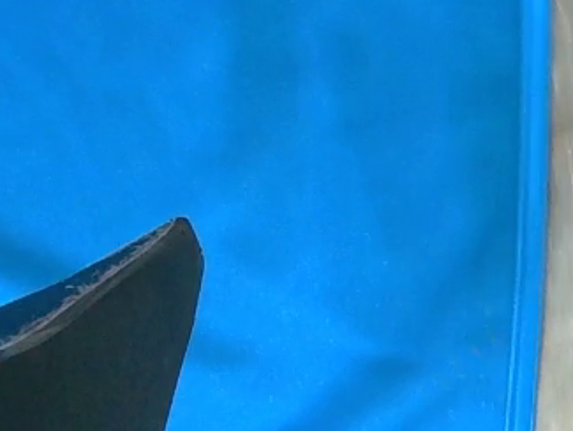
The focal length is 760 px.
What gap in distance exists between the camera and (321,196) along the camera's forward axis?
25.2 centimetres

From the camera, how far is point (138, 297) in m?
0.125

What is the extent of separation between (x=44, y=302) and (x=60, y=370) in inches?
0.49

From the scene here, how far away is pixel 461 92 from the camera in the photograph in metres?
0.229

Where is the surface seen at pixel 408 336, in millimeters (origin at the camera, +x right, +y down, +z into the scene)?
(41, 40, 252)

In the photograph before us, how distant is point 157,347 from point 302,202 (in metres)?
0.127

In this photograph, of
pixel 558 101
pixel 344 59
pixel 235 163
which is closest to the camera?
pixel 558 101

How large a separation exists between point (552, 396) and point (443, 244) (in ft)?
0.199

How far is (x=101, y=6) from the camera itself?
266 mm

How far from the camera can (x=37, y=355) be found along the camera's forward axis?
9.5cm

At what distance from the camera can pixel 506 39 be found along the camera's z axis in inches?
8.68

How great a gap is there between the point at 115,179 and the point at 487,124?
13.0cm

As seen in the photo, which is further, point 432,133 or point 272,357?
point 272,357

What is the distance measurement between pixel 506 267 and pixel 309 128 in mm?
78

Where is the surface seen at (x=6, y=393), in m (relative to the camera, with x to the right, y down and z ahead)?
(-0.029, 0.018, 0.089)

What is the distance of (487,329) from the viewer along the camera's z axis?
242mm

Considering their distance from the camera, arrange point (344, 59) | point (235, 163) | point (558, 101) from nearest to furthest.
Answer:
point (558, 101), point (344, 59), point (235, 163)

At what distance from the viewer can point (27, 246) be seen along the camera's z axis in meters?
0.297

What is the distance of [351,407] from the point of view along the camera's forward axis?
0.870 feet

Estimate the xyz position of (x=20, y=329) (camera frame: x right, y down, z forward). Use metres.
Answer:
(-0.031, 0.013, 0.099)

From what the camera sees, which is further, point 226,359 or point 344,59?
point 226,359

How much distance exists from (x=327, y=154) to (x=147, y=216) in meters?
0.069

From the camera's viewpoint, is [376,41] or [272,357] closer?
[376,41]
